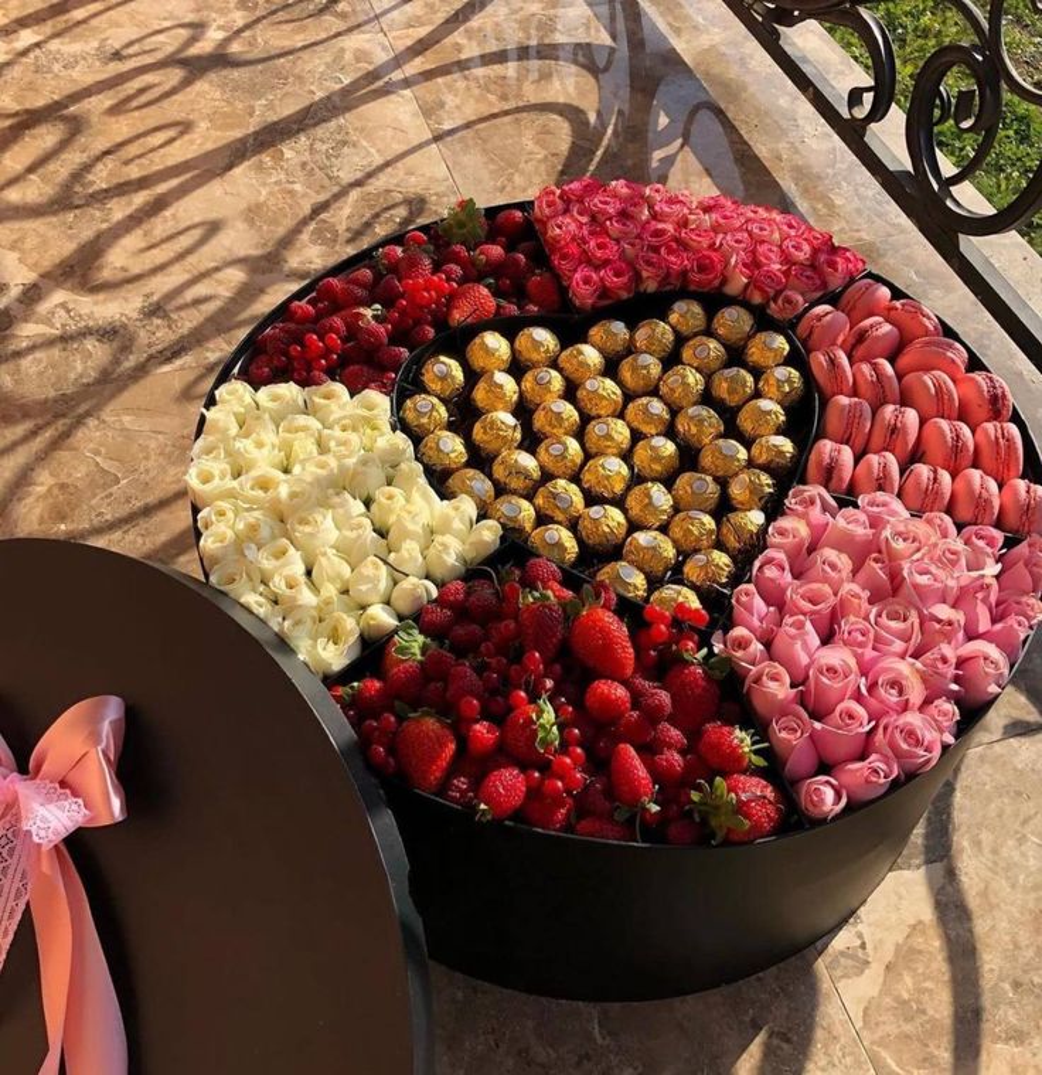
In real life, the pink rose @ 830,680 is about 0.04 meters long.
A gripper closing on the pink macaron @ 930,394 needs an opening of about 0.04 meters.
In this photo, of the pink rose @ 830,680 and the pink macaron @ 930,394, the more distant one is the pink macaron.
